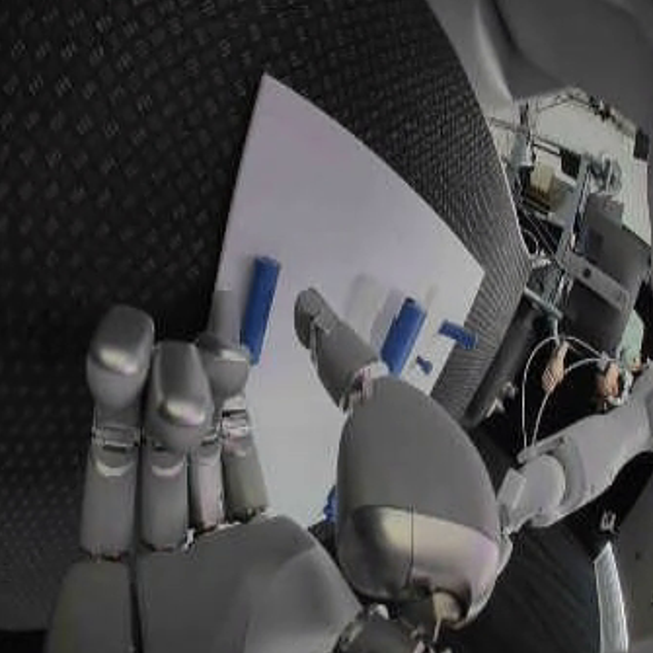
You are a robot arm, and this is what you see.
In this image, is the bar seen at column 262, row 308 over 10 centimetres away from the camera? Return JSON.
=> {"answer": true}
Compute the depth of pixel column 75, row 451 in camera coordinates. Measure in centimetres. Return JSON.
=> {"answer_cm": 10.4}
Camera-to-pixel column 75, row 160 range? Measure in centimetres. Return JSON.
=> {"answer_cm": 6.9}
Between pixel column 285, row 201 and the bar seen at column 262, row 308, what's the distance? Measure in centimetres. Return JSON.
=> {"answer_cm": 5.1}
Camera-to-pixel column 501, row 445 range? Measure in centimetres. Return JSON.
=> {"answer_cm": 250.2}
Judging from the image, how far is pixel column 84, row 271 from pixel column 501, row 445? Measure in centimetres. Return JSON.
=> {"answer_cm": 335.2}
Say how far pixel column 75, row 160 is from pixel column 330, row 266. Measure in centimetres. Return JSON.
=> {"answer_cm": 15.7}
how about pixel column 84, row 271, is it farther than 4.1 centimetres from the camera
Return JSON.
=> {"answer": true}
